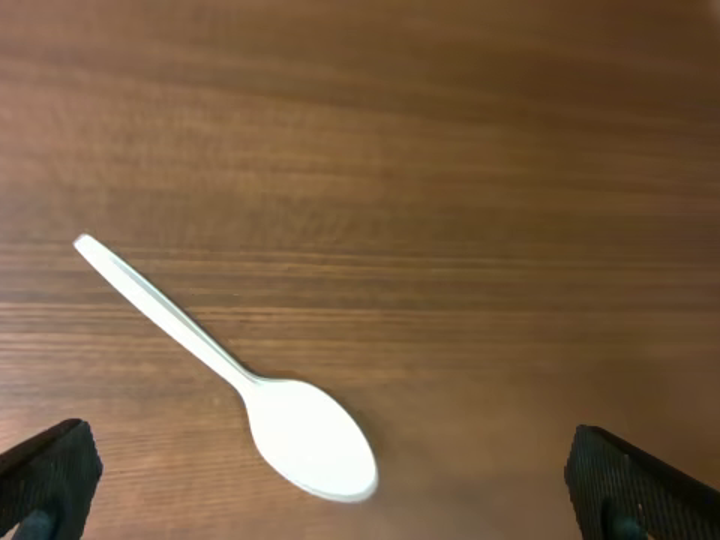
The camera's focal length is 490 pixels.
The spot at pixel (315,218) is how far from the camera?
10.0 inches or so.
From the camera, how far is the spot at pixel (252,323)?
9.0 inches, roughly.
depth of the spot at pixel (84,92)
About 9.4 inches.
how about the spot at pixel (222,80), is it farther than 4 inches from the camera
(yes/no)
yes
Work out whether the spot at pixel (321,309) or the spot at pixel (593,440) is the more distant one.
The spot at pixel (321,309) is deeper.
